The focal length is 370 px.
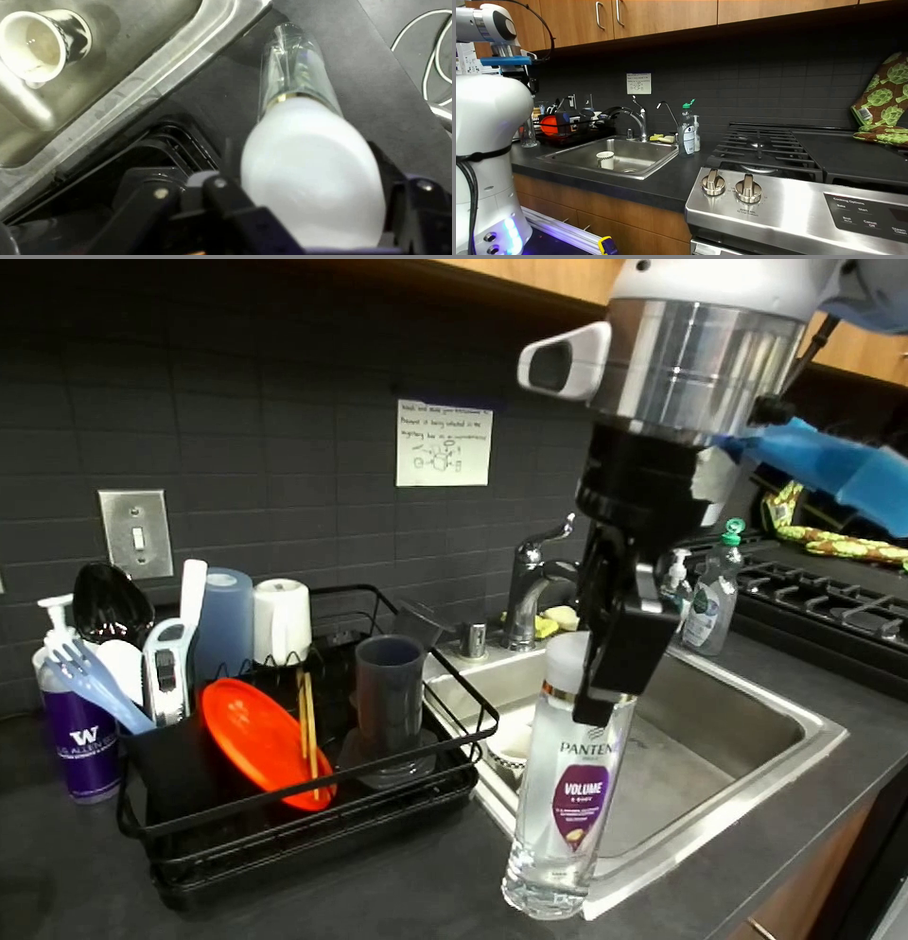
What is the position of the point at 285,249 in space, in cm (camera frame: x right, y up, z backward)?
(1.4, -2.8, -8.6)

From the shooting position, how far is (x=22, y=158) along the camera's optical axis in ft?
1.547

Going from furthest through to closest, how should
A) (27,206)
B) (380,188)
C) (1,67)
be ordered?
(1,67) → (27,206) → (380,188)

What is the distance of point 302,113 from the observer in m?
0.133

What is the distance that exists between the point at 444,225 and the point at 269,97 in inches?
3.66

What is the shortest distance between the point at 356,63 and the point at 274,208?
0.274 meters

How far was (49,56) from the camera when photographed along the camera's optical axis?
0.500 m

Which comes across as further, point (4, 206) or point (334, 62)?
point (4, 206)

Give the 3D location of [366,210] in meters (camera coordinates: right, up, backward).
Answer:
(0.050, -0.029, -0.131)

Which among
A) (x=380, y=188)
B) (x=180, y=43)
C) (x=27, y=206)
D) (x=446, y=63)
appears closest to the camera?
(x=380, y=188)

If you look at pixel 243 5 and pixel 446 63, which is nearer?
pixel 243 5

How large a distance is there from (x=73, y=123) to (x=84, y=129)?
14mm

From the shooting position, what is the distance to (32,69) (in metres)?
0.473

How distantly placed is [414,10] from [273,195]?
1.224 meters

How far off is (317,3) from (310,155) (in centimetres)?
26.0

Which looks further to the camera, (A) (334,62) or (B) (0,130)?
(B) (0,130)

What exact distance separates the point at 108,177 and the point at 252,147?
1.005ft

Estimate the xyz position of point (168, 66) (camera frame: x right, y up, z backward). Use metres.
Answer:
(-0.060, 0.064, -0.386)

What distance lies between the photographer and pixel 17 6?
1.704 ft

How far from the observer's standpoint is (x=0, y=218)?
49.4 cm

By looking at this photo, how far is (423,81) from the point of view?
3.995 feet

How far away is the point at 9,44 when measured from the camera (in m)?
0.458

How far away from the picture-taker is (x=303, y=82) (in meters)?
0.169
